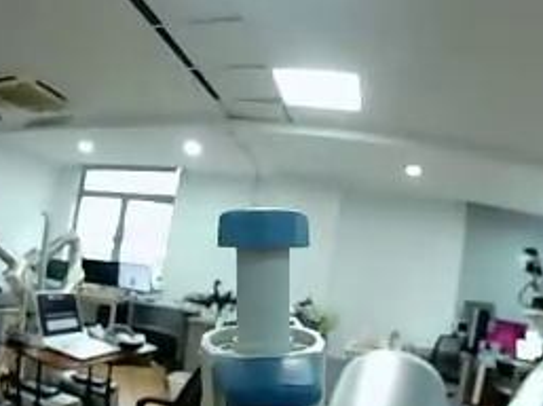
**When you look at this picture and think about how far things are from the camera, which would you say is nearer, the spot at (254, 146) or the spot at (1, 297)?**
The spot at (1, 297)

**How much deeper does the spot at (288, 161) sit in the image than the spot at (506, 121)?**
191 cm

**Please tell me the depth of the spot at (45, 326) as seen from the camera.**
188 cm

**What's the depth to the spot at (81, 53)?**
294 cm

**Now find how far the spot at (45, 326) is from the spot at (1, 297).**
148 cm

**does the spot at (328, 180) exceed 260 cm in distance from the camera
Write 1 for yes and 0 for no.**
1

